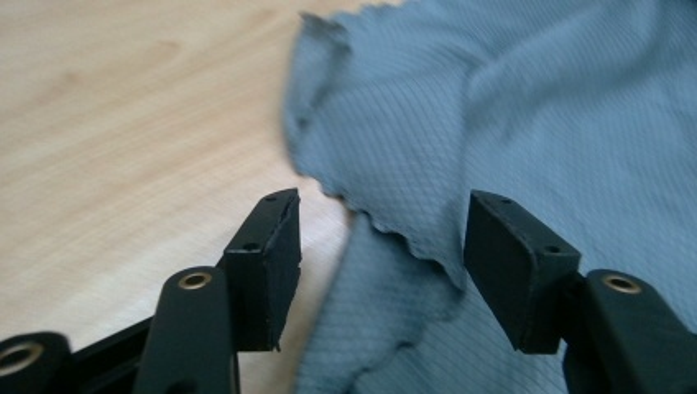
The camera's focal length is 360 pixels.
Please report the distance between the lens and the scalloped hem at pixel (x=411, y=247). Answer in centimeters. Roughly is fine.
10 centimeters
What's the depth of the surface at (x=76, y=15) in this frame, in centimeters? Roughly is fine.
17 centimeters
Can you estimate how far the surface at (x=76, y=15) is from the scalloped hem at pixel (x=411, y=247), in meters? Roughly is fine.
0.19 meters
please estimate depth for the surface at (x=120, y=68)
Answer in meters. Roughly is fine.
0.15 meters
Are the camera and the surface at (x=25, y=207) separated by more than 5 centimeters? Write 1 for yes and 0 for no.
1
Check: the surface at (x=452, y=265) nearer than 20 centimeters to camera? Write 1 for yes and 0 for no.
1
